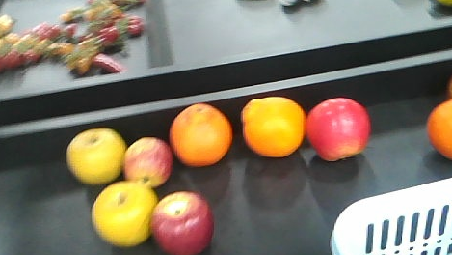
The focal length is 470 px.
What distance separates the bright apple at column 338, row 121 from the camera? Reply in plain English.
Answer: About 26.1 inches from the camera.
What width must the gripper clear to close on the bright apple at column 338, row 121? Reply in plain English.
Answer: Probably around 3.6 inches.
